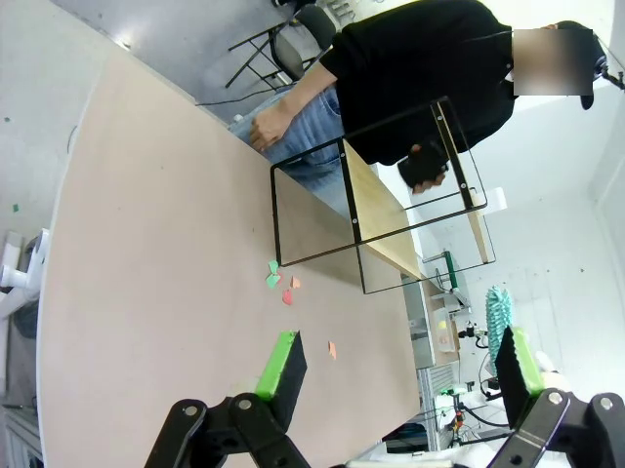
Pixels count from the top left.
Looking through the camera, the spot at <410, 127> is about 34.9 in away.
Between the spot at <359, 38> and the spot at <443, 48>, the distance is 8.3 in.
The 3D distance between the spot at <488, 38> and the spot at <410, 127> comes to 12.9 in.
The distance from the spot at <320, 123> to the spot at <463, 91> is 15.3 in.
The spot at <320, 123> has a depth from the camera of 35.5 in.
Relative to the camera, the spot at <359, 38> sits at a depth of 30.1 in.
